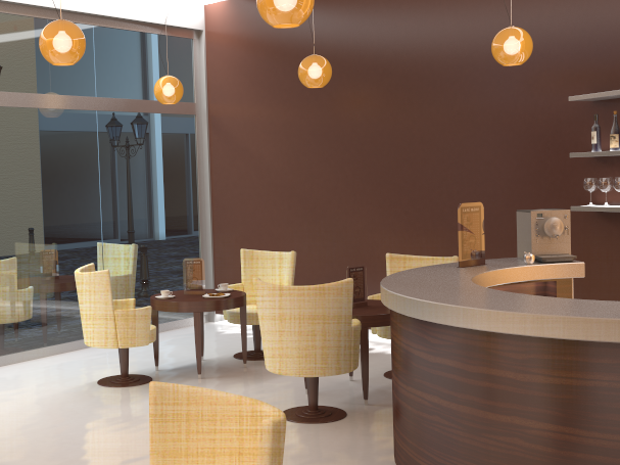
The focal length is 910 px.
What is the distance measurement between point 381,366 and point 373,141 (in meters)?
2.43

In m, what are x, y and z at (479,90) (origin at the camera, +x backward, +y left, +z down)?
(-8.45, -1.54, -1.30)

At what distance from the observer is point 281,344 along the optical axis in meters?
6.28

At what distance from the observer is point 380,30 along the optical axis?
9227mm

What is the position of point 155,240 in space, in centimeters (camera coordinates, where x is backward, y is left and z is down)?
(-1019, 175, 9)

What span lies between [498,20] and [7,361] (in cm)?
558

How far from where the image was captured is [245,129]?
10.4 m

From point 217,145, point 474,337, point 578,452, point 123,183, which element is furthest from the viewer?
point 217,145

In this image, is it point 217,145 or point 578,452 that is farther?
point 217,145

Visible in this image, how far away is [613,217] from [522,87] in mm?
1450

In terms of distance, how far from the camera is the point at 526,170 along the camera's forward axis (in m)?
8.10

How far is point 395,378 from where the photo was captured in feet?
16.6

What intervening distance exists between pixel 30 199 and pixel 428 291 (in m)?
5.25

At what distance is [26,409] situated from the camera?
687 centimetres

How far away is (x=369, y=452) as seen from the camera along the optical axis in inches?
224

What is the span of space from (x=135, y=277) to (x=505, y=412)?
641 centimetres

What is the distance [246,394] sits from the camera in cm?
723

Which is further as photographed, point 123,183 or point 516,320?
point 123,183

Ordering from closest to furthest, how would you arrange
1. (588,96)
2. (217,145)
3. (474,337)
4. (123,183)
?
1. (474,337)
2. (588,96)
3. (123,183)
4. (217,145)

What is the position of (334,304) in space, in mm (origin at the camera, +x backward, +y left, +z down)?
(-6194, -162, 485)

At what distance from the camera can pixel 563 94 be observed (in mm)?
7734

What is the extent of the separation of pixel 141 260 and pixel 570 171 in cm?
471
